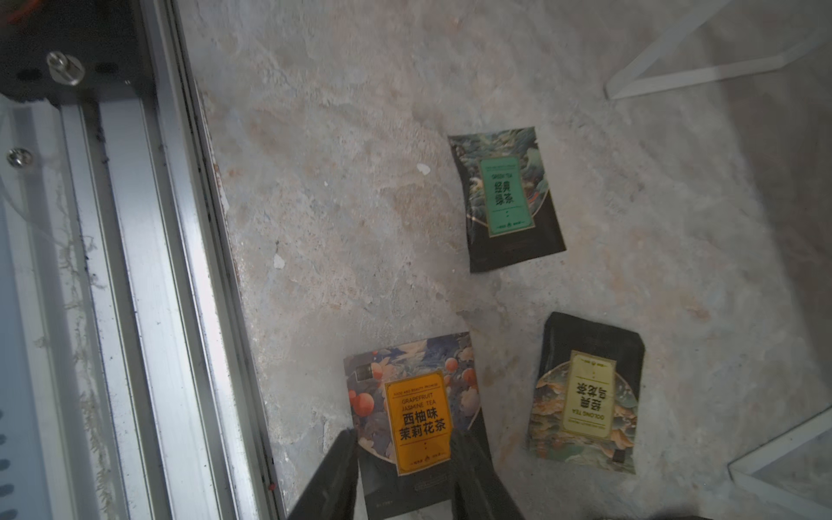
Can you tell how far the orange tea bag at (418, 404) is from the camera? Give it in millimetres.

176

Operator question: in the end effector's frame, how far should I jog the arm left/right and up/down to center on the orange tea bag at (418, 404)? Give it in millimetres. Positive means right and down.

[8, 56]

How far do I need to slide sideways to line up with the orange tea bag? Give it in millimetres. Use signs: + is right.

8

